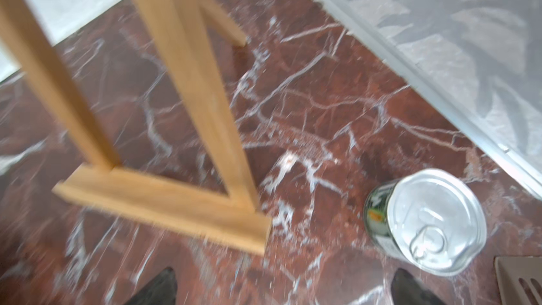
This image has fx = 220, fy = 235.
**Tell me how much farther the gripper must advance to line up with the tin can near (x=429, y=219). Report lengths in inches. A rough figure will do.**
3 in

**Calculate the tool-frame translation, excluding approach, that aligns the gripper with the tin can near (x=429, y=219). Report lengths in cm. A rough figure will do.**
Right 12 cm and down 3 cm

